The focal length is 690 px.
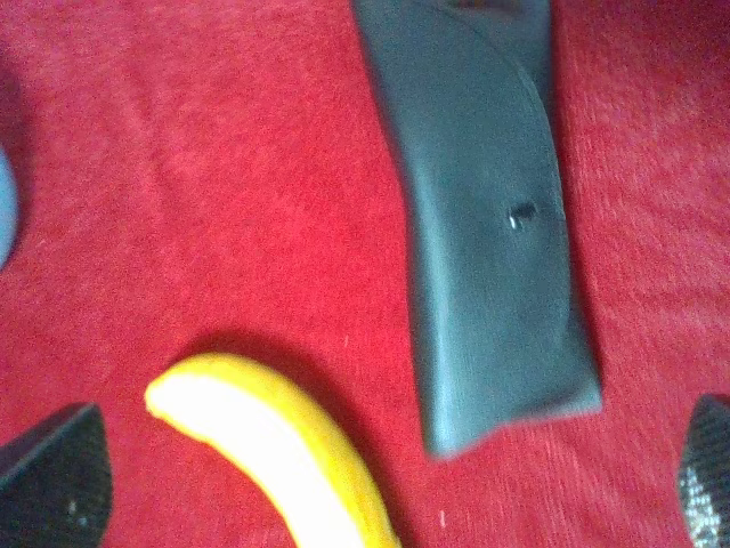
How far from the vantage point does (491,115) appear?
24.4 centimetres

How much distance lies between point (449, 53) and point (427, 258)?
7.2cm

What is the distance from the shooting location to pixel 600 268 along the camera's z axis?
0.27 meters

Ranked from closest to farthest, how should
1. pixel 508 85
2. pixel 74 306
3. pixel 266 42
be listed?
pixel 508 85 → pixel 266 42 → pixel 74 306

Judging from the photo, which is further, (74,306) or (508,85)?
(74,306)

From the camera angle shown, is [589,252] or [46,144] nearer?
[589,252]

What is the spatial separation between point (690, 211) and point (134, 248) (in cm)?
23.1

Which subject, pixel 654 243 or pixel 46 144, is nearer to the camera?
pixel 654 243

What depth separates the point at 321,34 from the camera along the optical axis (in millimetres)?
280

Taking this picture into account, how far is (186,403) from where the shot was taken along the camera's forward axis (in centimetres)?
29.6

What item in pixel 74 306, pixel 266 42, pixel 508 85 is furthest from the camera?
pixel 74 306

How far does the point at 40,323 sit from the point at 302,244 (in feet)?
0.45

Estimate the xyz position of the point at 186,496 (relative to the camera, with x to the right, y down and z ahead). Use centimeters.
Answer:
(-8.3, 10.5, 32.6)

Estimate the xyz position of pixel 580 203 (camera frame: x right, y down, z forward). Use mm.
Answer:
(83, -26, 269)

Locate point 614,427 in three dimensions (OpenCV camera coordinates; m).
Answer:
(0.099, 0.062, 0.276)

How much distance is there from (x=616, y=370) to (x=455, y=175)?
0.339ft

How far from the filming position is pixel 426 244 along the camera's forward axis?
25.3 centimetres

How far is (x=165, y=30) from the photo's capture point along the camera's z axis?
29.7cm

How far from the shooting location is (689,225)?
0.26 metres

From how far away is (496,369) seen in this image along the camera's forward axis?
26.1cm

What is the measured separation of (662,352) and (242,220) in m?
0.18

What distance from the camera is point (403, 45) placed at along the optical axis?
0.801 feet

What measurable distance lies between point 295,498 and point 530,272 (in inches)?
5.17
